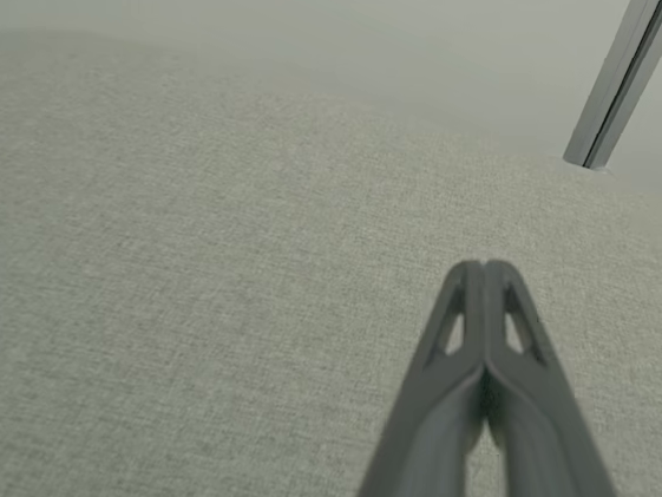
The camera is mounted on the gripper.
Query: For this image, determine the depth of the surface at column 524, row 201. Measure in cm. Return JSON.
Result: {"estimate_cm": 35.3}
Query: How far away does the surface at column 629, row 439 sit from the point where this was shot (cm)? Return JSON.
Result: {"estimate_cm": 21.0}
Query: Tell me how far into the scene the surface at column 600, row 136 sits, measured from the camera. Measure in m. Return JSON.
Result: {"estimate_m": 0.716}
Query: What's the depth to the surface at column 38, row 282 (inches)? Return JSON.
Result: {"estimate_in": 9.8}
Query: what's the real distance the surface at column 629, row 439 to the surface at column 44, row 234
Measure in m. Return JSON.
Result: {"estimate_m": 0.252}
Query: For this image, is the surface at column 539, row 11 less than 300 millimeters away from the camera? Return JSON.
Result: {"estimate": false}
